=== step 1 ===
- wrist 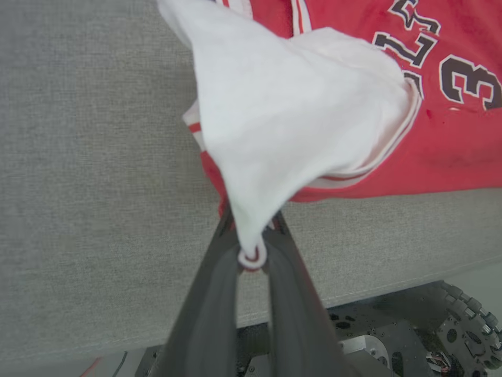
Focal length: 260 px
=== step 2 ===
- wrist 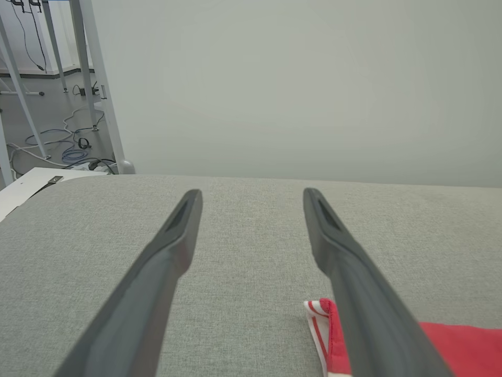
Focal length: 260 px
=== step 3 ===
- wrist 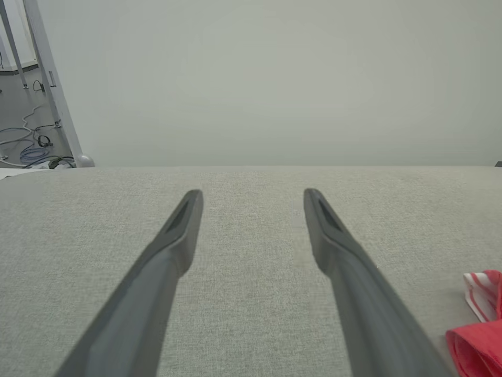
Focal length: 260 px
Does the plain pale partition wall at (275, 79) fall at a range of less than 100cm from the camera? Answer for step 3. yes
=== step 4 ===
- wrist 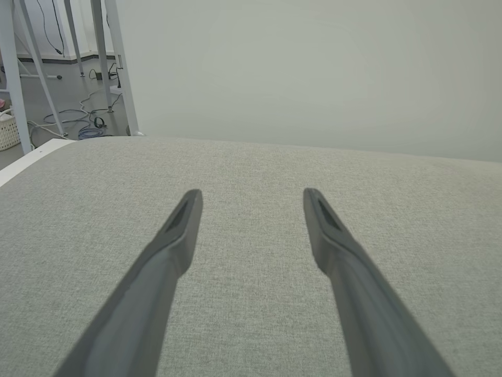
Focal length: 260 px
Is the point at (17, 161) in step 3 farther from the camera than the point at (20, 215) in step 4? yes
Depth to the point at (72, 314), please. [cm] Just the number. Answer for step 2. 24.5
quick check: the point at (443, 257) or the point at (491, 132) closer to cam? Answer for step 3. point at (443, 257)
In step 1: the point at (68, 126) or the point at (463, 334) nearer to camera point at (68, 126)
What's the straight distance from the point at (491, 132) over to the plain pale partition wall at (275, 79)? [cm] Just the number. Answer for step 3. 59.4
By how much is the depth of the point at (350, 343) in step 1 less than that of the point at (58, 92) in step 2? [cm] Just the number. 175.7
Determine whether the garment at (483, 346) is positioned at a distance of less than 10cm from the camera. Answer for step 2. no
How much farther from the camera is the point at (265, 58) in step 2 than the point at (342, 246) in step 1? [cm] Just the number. 35.5
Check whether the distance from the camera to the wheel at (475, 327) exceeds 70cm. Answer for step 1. no
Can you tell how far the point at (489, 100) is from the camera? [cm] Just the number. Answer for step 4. 60.1
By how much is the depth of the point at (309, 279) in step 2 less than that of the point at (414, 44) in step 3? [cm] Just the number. 23.4
